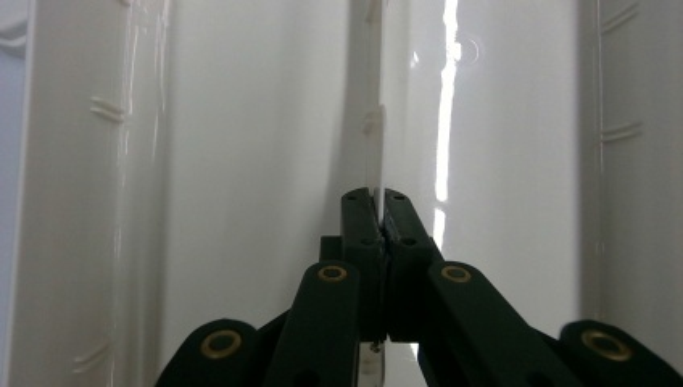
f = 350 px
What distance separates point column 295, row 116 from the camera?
around 173mm
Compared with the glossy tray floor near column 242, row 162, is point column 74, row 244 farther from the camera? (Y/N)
N
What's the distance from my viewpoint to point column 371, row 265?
around 81mm
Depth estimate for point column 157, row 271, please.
around 164mm
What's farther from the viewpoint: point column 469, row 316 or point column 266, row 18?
point column 266, row 18
